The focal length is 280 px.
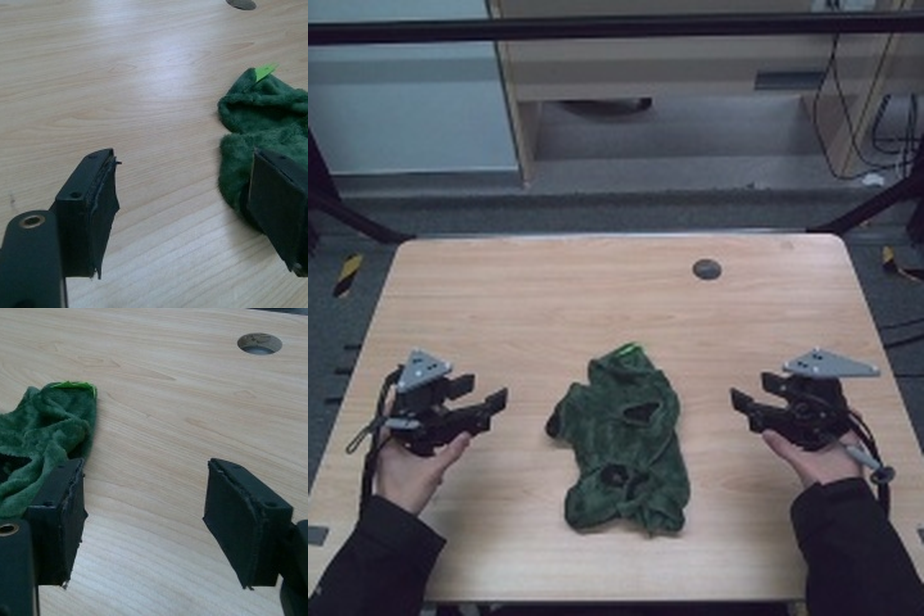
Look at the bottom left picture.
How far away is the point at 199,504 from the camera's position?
0.697 ft

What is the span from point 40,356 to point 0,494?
244 millimetres

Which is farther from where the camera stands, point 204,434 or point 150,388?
point 150,388

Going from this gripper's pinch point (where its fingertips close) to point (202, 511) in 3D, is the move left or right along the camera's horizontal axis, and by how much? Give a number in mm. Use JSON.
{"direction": "right", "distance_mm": 39}

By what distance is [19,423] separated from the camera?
0.870 feet

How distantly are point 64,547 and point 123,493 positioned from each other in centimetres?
14.9

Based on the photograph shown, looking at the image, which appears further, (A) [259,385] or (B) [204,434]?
(A) [259,385]

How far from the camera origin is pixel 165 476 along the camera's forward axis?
22.9 cm

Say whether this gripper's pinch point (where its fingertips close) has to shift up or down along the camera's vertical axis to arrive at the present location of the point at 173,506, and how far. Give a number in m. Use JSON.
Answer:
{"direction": "down", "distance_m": 0.027}

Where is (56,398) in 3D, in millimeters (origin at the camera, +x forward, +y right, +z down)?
(258, -93, -61)

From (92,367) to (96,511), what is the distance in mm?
198

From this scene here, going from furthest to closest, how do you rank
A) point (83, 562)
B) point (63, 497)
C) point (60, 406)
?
point (60, 406) → point (83, 562) → point (63, 497)

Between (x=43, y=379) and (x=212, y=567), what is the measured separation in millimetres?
276

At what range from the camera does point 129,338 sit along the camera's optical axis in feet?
1.217

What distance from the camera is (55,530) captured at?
0.226ft

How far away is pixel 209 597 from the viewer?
17.3 centimetres

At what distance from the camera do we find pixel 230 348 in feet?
1.127

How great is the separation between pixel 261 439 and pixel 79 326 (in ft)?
1.014

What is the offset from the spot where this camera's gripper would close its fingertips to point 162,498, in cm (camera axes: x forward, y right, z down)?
(10.4, 1.0, 2.2)

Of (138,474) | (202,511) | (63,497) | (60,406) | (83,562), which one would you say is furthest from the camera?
(60,406)

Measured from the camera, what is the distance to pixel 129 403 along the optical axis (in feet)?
0.945

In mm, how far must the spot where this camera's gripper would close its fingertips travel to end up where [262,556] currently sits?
52

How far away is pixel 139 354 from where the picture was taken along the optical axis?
1.130 feet

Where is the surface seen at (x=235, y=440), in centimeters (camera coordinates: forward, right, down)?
(25.2, 7.0, -1.8)

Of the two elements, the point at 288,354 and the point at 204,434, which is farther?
the point at 288,354

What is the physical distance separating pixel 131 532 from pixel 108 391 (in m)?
0.166

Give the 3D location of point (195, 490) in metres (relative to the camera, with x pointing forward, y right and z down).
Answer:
(0.221, 0.031, 0.022)
